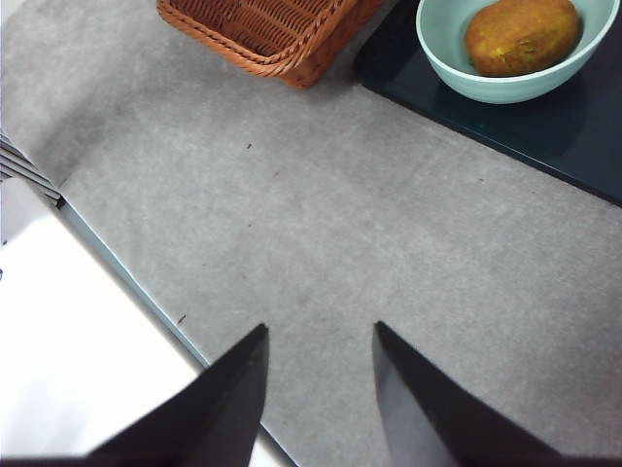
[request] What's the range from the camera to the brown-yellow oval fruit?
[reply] approximately 0.291 meters
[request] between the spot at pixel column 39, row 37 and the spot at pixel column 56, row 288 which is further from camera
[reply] the spot at pixel column 39, row 37
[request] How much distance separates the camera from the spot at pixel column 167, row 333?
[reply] approximately 0.350 meters
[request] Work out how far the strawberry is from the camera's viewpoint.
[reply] I can't spot any strawberry.
